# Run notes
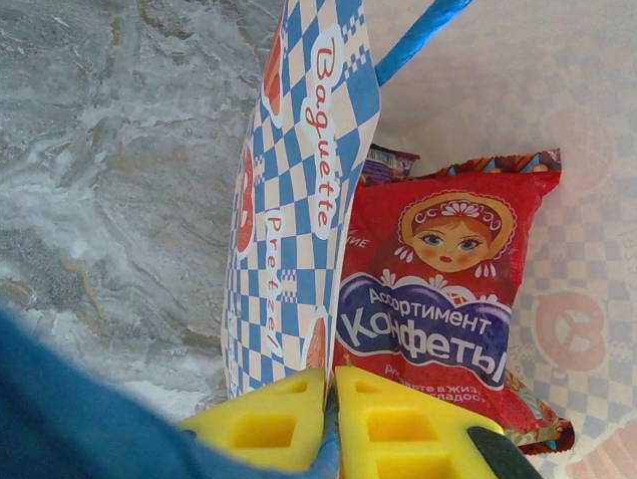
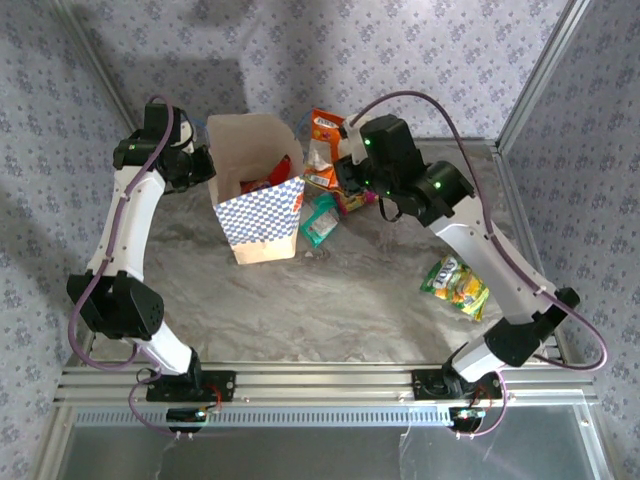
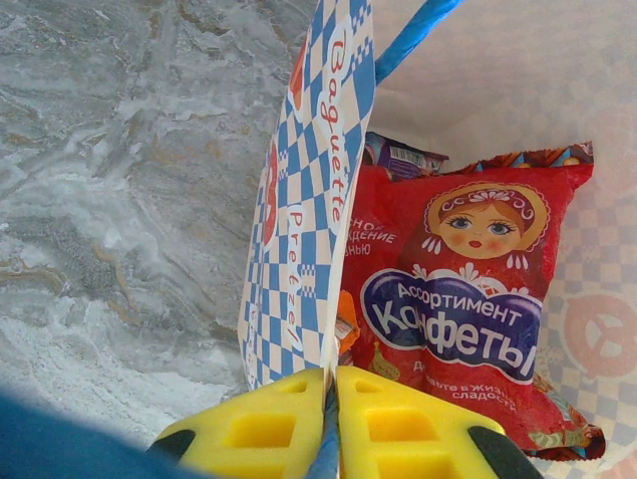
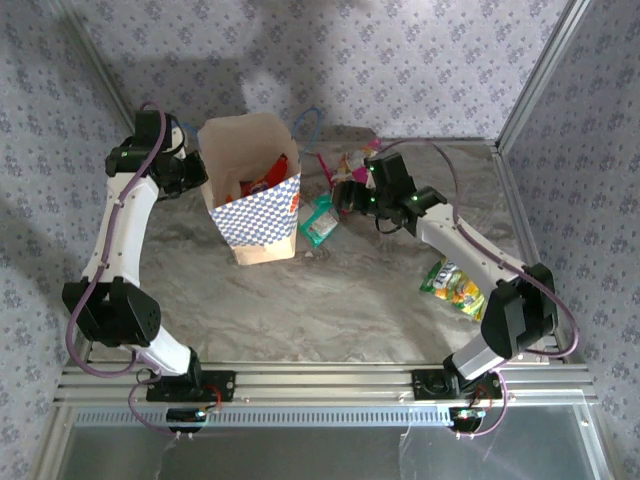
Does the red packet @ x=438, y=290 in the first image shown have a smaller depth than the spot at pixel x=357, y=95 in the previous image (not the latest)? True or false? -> False
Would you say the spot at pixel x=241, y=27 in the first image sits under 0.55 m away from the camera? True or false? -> True
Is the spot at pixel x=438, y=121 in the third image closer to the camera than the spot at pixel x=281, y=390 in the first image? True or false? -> False
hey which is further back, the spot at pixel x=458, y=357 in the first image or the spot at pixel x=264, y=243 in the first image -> spot at pixel x=458, y=357 in the first image
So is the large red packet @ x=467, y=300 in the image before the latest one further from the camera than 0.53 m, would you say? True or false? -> False
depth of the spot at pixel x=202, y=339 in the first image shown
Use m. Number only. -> 0.329
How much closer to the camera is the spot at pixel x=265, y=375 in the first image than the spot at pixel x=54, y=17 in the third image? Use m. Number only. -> 0.158
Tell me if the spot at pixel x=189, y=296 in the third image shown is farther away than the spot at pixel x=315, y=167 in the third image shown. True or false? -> True
